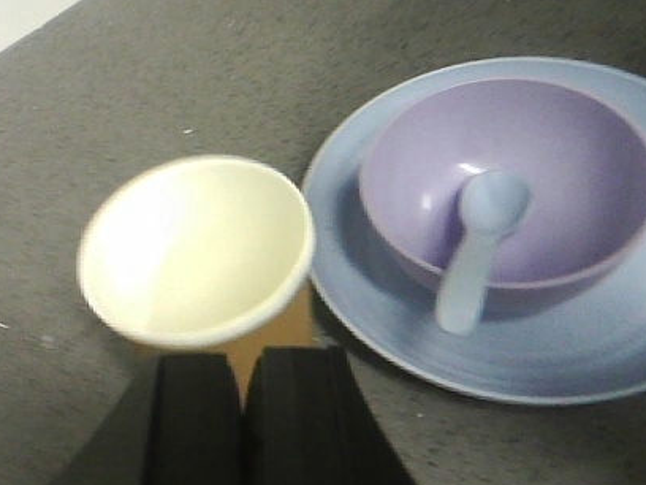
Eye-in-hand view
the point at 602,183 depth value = 40.8 centimeters
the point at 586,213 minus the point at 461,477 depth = 5.7 centimeters
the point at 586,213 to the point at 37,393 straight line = 30.0 centimeters
